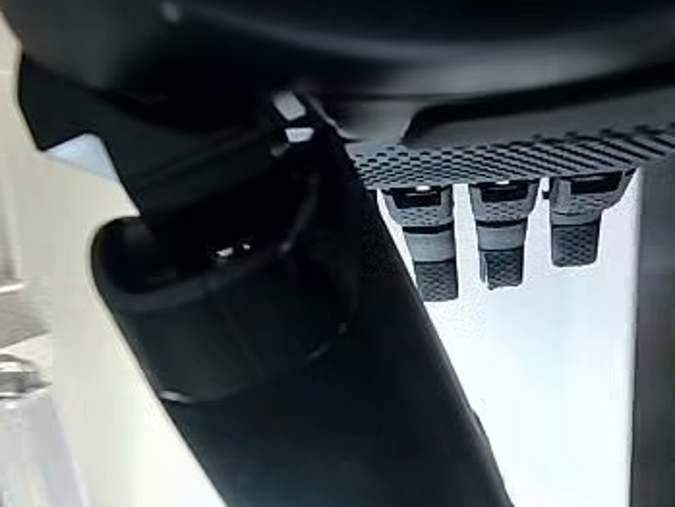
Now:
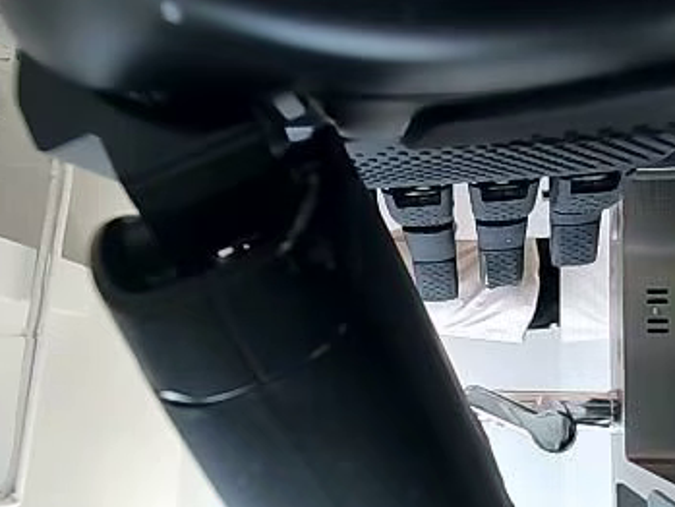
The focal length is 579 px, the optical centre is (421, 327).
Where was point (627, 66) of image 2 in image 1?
on the gripper
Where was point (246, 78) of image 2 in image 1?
on the gripper
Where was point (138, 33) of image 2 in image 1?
on the gripper
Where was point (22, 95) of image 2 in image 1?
on the gripper
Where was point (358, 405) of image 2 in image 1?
on the gripper
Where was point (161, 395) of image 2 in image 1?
on the gripper
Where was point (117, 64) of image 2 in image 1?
on the gripper
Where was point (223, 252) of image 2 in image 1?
on the gripper
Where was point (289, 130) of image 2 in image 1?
on the gripper
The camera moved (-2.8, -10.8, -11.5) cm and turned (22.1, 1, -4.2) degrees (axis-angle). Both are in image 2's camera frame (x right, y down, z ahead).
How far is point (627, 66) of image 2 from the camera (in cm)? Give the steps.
In image 1: it moves with the camera, so can't triangulate
Depth by eye: about 5.1 cm
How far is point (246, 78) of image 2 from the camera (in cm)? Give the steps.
In image 1: it moves with the camera, so can't triangulate
Depth by eye: about 4.9 cm
